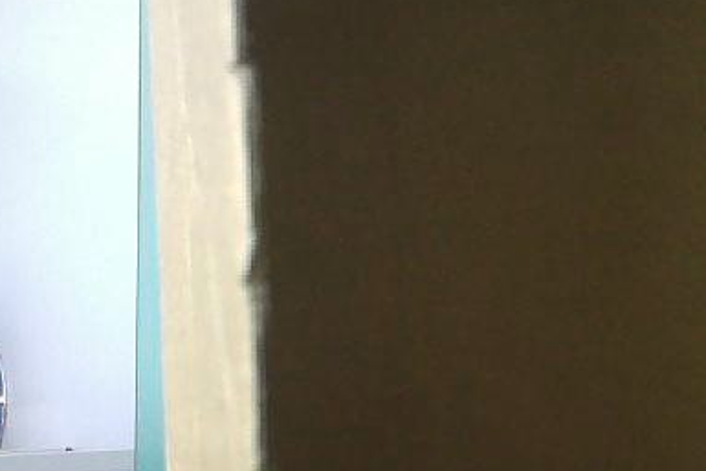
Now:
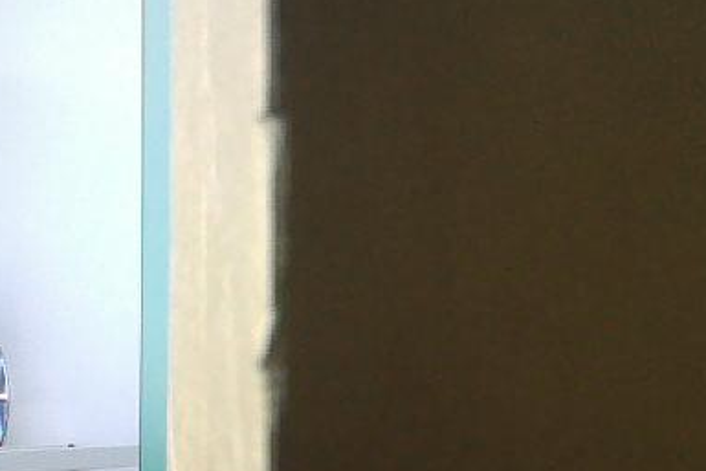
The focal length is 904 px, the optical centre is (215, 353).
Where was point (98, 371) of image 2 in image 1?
[96, 374]
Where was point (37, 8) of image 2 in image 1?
[36, 11]
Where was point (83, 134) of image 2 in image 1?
[81, 137]
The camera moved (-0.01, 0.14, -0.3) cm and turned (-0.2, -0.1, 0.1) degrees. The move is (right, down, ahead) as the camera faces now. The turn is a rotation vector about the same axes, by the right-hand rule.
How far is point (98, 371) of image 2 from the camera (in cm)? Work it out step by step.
Match in image 1: (96, 374)
Lens distortion: small
Corrected for the turn = (96, 374) rotated by (0.2, 0.1, -0.1) degrees = (98, 371)
Disparity in x = 98 - 98 = 0 px, too small to triangulate
Depth by eye ≈ 257.3 cm
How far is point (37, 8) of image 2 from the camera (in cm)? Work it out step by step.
Match in image 1: (36, 11)
Lens distortion: small
Corrected for the turn = (36, 11) rotated by (0.2, 0.1, -0.1) degrees = (37, 8)
Disparity in x = 37 - 37 = 0 px, too small to triangulate
Depth by eye ≈ 300.6 cm
